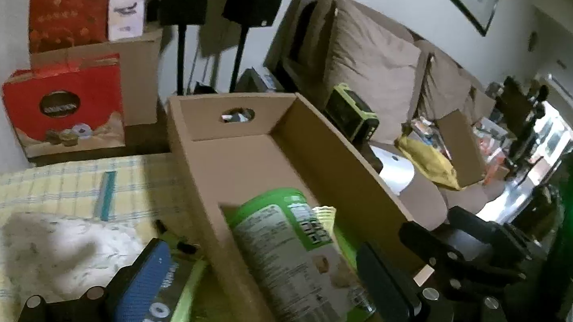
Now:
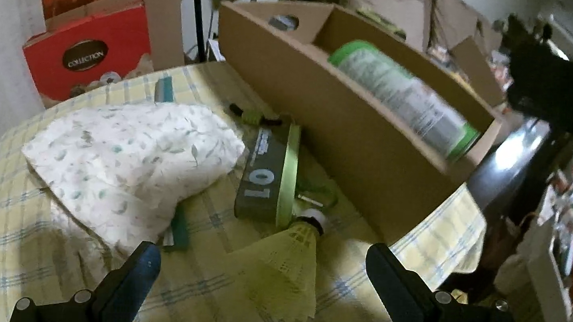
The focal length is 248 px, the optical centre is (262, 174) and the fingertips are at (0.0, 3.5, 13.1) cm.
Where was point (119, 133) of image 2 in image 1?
[55, 252]
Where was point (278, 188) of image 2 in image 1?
out of view
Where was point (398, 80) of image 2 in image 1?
[293, 253]
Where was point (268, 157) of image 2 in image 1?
[168, 293]
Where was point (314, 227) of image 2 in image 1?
out of view
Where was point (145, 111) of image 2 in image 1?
[77, 231]
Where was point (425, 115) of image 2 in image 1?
[304, 300]
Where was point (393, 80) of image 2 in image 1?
[287, 253]
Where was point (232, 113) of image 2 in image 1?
[158, 228]
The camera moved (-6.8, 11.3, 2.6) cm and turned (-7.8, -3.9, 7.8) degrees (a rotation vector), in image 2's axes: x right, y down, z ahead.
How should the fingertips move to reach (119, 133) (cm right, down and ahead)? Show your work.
Match in image 1: (55, 252)
Lens distortion: too large to triangulate
Estimated depth ≈ 17.3 cm
Right of the camera ≈ -11.4 cm
Down from the camera ≈ -3.3 cm
Offset = (right, down, depth) - fingertips = (-11.4, -3.3, 17.3) - (0.0, 3.5, 13.1) = (-11.4, -6.8, 4.2) cm
Between the fingers? no
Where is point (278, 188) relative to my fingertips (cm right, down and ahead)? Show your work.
Match in image 1: out of view, so can't triangulate
Estimated depth ≈ 18.7 cm
Right of the camera = (x - centre x) · depth / focal length = (278 - 262) · 18.7 / 248 = 1.2 cm
Down from the camera = (y - centre y) · depth / focal length = (188 - 174) · 18.7 / 248 = 1.1 cm
Offset = (right, down, depth) - fingertips = (1.2, 1.1, 18.7) - (0.0, 3.5, 13.1) = (1.2, -2.4, 5.6) cm
Between the fingers? no
